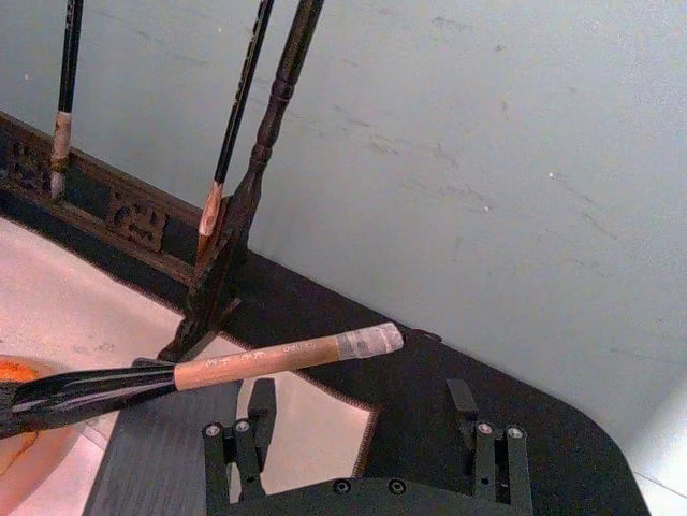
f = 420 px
- Are the camera and the handle @ (278,360) separated by more than 100 mm? True or false?
- true
- If I'm looking through this camera, how far away is the point at (277,43)? In mm, please.
- 412 mm
- Based on this photo, what's the distance between the handle @ (278,360) and the point at (47,370)? In mm, please.
- 188 mm
- how far is it the point at (510,357) to the point at (84,441)
In mm, please.
- 399 mm
- How far from the camera would you say the point at (590,376) is? In mm, please.
- 444 mm
- Is the point at (84,441) nearer than 500 mm to the camera or not? True or false?
- true
- Nearer to camera: the point at (47,370), or the point at (281,34)?
- the point at (47,370)
- Please estimate how far the point at (277,43) lies from the point at (268,309). In mm, please.
- 259 mm
